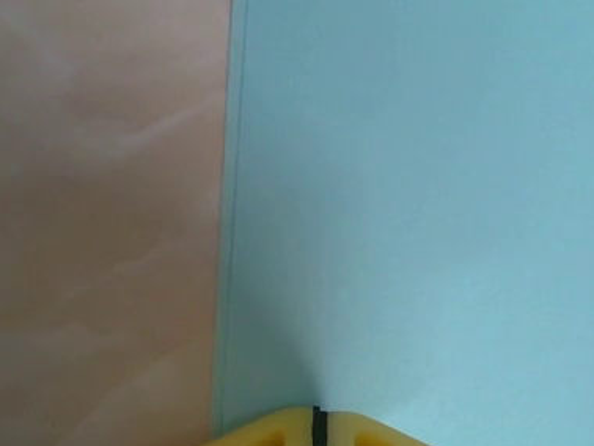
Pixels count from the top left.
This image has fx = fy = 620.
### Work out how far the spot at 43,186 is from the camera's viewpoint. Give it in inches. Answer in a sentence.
The spot at 43,186 has a depth from the camera of 2.6 inches.

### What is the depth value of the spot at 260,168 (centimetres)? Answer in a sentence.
The range from the camera to the spot at 260,168 is 7.8 centimetres.

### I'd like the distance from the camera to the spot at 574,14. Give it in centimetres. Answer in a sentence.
From where the picture was taken, the spot at 574,14 is about 10.0 centimetres away.

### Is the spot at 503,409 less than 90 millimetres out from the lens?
no

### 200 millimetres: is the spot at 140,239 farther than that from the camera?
no

